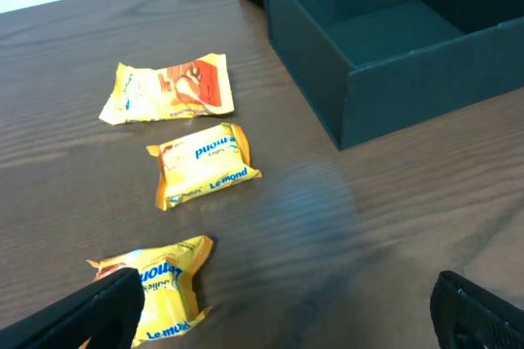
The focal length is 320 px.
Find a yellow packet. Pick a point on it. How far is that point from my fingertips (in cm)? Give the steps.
Where the fingertips would meet: at (281, 286), depth ≈ 9.5 cm
Yellow packet: at (181, 91), depth ≈ 28.0 cm
Ahead = object depth − fingertip depth = 28.0 − 9.5 = 18.5 cm
Right of the fingertips ≈ -9.1 cm
Down from the fingertips ≈ -10.8 cm
Straight-line distance = √(ahead² + right² + down²) = √(18.5² + (-9.1)² + (-10.8)²) = 23.3 cm
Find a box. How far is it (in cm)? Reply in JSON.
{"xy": [393, 61], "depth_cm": 20.3}
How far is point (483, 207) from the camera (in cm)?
22.2
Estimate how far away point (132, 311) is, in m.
0.095
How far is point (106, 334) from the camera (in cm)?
8.1
